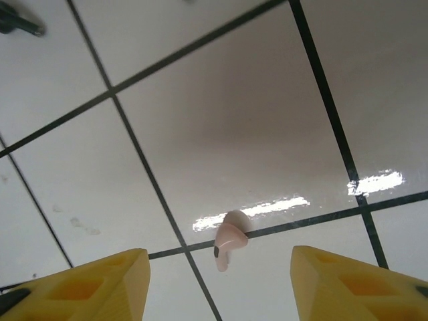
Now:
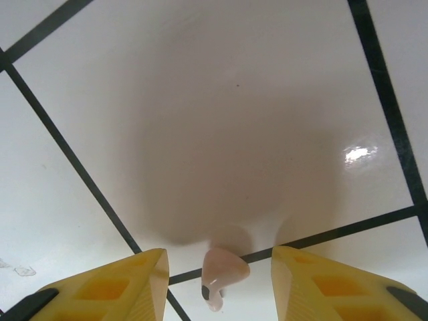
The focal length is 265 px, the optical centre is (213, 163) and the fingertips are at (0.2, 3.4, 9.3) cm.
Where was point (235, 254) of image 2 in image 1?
[239, 229]
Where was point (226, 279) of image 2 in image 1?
[231, 245]
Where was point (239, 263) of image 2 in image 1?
[241, 234]
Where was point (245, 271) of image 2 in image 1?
[244, 240]
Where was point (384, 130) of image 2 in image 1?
[338, 152]
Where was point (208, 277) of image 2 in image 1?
[219, 241]
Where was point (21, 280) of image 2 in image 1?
[89, 237]
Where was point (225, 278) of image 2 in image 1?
[231, 243]
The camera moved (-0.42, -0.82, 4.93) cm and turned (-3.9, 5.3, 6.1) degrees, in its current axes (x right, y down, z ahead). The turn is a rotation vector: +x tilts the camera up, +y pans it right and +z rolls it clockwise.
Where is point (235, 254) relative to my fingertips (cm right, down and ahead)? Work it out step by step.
In image 1: (239, 229)
Lens distortion: small
Without the rotation = (239, 229) rotated by (3.9, -5.3, -6.1) degrees = (220, 208)
Parallax in y = 208 - 254 = -46 px
Pixels from centre = 208 - 163 = 45 px
Depth = (focal length * move down - pixels from centre * move ahead) / parallax = (265 * (-0.82) - 45 * 4.93) / (-46) = (-217.3 - 221.85) / (-46) = -439.15 / (-46) = 9.5 cm
Right of the camera = (x - centre x) * depth / focal length = (235 - 213) * 9.5 / 265 = 0.8 cm
Down from the camera = (y - centre y) * depth / focal length = (254 - 163) * 9.5 / 265 = 3.3 cm
From the fingertips = (right, down, depth) - fingertips = (0.8, 3.3, 9.5) - (0.2, 3.4, 9.3) = (0.6, -0.1, 0.2) cm
Between the fingers? yes
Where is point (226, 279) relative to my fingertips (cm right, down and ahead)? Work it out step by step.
In image 1: (231, 245)
Lens distortion: small
Without the rotation = (231, 245) rotated by (3.9, -5.3, -6.1) degrees = (214, 224)
Parallax in y = 224 - 279 = -55 px
Pixels from centre = 224 - 163 = 61 px
Depth = (focal length * move down - pixels from centre * move ahead) / parallax = (265 * (-0.82) - 61 * 4.93) / (-55) = (-217.3 - 300.73) / (-55) = -518.03 / (-55) = 9.4 cm
Right of the camera = (x - centre x) * depth / focal length = (226 - 213) * 9.4 / 265 = 0.5 cm
Down from the camera = (y - centre y) * depth / focal length = (279 - 163) * 9.4 / 265 = 4.1 cm
From the fingertips = (right, down, depth) - fingertips = (0.5, 4.1, 9.4) - (0.2, 3.4, 9.3) = (0.3, 0.7, 0.1) cm
Between the fingers? yes
